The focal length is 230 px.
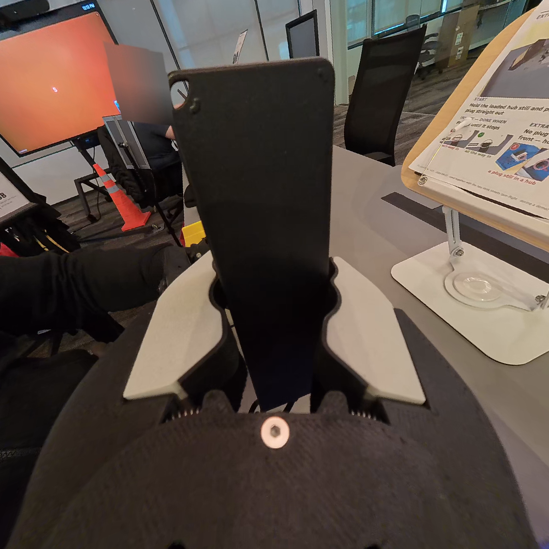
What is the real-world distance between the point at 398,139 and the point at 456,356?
317.3cm

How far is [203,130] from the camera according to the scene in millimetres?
68

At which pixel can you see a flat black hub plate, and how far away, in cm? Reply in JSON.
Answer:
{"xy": [258, 178], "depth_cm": 7.8}

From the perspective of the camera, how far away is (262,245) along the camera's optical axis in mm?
91

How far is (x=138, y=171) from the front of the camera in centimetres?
161.0

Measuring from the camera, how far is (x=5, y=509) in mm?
216

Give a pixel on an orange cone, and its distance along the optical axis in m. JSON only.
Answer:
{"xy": [124, 202], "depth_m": 2.619}

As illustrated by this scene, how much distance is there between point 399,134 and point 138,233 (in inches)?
131.85

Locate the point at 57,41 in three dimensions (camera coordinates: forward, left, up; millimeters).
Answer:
(2383, 2241, 2407)

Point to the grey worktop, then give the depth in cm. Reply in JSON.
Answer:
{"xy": [371, 226], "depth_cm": 57.4}

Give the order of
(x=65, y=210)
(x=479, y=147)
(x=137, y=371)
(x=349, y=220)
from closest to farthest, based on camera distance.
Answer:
(x=137, y=371), (x=479, y=147), (x=349, y=220), (x=65, y=210)

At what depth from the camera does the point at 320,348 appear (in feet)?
0.247

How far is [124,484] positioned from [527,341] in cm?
45.6

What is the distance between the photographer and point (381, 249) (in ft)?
1.661

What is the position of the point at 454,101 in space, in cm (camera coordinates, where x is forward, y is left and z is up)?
(33.8, -26.4, 25.3)

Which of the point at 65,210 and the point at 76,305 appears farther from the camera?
the point at 65,210

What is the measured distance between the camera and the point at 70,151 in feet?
12.532

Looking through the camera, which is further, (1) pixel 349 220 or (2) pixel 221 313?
(1) pixel 349 220

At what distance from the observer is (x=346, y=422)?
0.168 feet

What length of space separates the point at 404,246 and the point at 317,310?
467 mm
